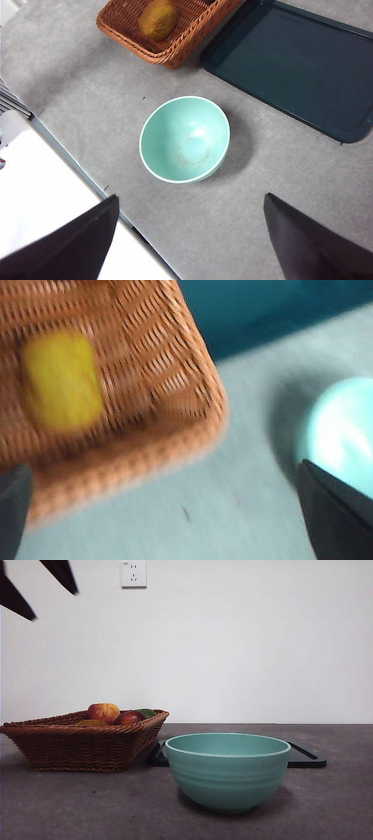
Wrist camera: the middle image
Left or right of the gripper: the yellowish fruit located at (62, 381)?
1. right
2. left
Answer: 2. left
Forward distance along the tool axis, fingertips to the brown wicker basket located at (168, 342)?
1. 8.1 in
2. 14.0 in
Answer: 1. 8.1 in
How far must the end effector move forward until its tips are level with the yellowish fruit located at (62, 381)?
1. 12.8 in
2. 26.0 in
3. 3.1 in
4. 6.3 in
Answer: 4. 6.3 in
